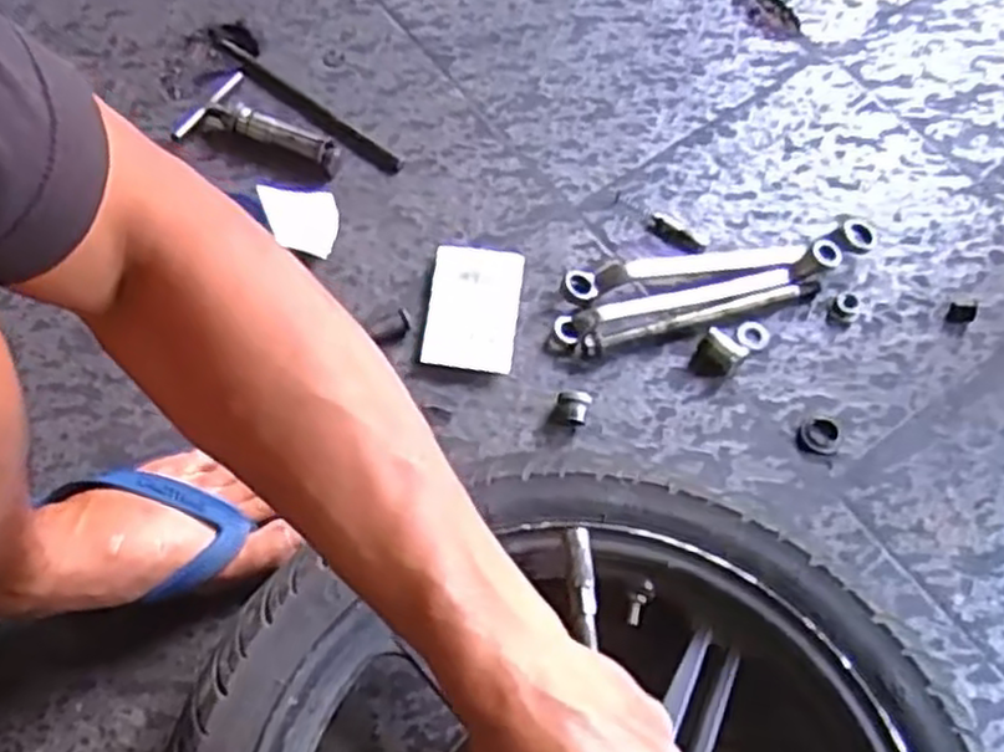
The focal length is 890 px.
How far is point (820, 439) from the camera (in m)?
0.66
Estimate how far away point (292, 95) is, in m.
0.77
